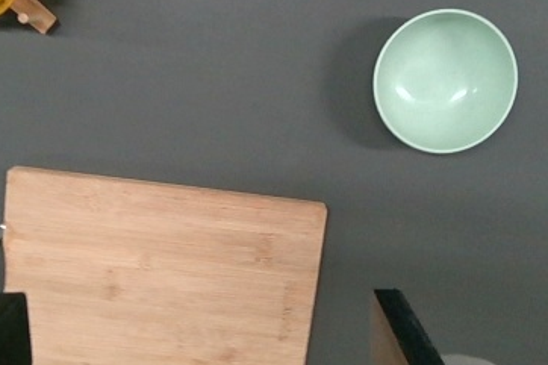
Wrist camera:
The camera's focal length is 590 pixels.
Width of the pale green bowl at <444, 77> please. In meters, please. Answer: 0.135
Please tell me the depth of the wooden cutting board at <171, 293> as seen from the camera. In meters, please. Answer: 0.617
